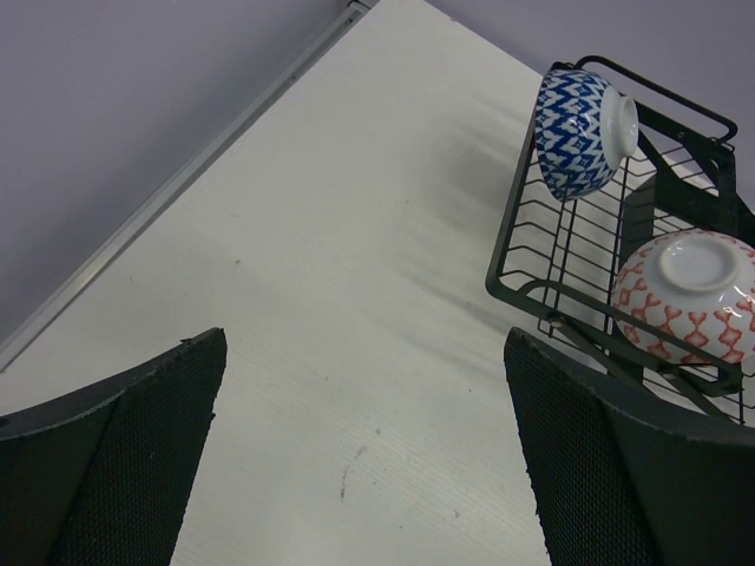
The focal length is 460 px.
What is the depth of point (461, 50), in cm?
60.5
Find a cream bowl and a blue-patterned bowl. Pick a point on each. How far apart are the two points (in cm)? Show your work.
Cream bowl: pixel (688, 283), depth ~ 32.8 cm
Blue-patterned bowl: pixel (585, 123), depth ~ 35.6 cm
Difference across the image ~ 14.0 cm
Depth difference = 35.6 - 32.8 = 2.8 cm
Total distance = sqrt(difference across the image**2 + depth difference**2) = sqrt(14.0**2 + 2.8**2) = 14.3 cm
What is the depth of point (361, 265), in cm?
44.6
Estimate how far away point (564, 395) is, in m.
0.101
